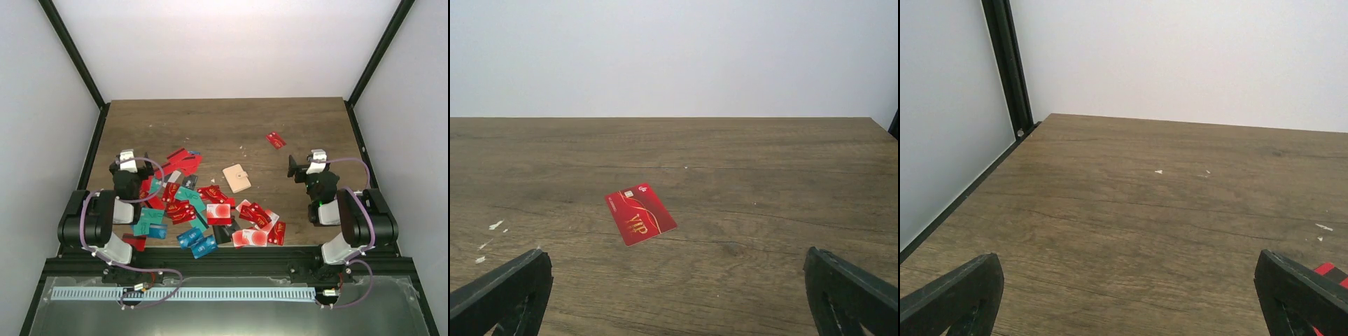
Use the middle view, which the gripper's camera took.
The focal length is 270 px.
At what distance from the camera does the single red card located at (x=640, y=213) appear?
29.1 cm
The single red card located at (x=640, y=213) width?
5.4 cm
